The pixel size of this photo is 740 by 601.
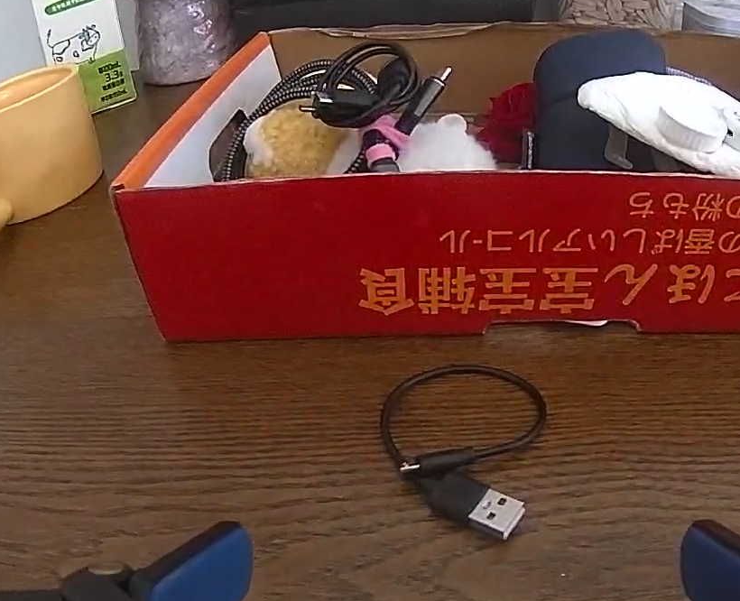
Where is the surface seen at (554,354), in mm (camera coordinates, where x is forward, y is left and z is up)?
(242, -68, -19)

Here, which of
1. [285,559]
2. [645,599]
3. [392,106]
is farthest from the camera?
[392,106]

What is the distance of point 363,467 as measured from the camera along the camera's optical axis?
0.21 metres

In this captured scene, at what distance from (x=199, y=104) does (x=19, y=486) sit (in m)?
0.19

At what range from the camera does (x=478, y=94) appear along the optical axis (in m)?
0.42

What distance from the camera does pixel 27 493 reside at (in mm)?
213

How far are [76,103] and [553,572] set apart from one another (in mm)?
386

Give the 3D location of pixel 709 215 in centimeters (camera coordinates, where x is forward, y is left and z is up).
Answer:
(20.7, -11.4, 3.1)

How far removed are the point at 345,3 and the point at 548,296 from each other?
39.7 centimetres

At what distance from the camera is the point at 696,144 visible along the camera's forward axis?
0.796 ft

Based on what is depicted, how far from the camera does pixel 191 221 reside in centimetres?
23.2

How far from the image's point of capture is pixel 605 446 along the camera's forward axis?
0.666 ft

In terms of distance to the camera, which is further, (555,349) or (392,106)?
(392,106)

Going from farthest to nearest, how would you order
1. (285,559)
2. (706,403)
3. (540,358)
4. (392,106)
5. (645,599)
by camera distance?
1. (392,106)
2. (540,358)
3. (706,403)
4. (285,559)
5. (645,599)

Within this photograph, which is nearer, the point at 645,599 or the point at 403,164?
the point at 645,599

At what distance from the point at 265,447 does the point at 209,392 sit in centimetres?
3.9

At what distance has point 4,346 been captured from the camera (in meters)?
0.29

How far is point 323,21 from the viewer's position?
0.54 meters

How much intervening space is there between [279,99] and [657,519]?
0.821ft

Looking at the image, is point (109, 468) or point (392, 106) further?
point (392, 106)

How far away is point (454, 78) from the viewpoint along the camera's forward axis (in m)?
0.41

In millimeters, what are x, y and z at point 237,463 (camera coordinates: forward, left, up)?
(215, 44, -53)

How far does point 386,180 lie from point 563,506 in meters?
0.12
